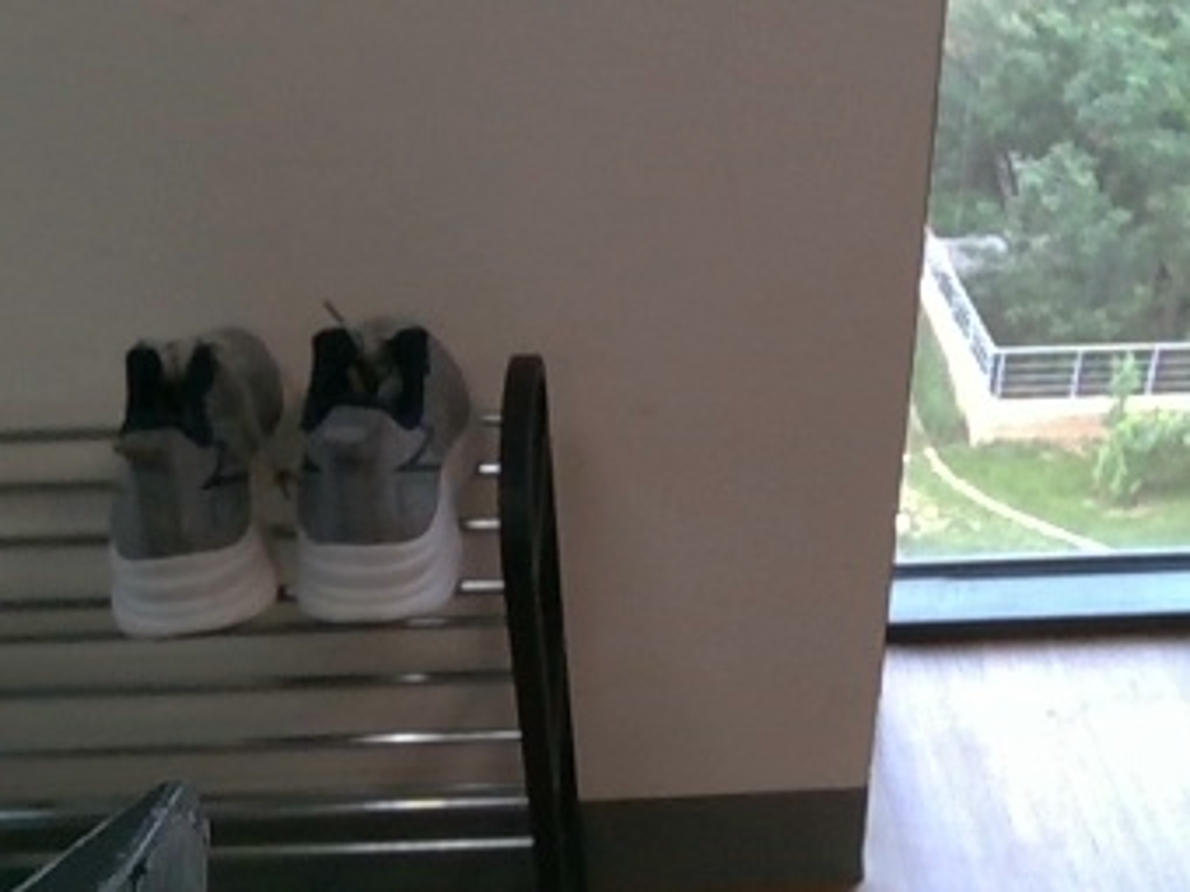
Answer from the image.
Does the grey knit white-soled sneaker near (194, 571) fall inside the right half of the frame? No
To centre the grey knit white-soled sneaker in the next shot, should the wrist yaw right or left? Left
